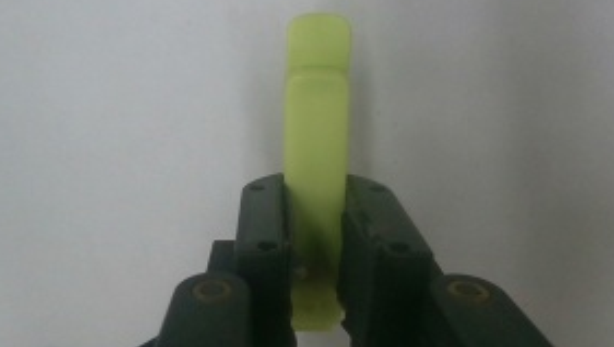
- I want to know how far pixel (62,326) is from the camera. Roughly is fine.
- 12cm
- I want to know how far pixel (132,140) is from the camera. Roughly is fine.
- 12cm
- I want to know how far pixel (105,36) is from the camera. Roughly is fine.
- 12cm
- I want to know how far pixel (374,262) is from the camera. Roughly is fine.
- 7cm
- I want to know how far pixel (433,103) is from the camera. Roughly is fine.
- 13cm
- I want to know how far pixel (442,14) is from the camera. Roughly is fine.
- 13cm
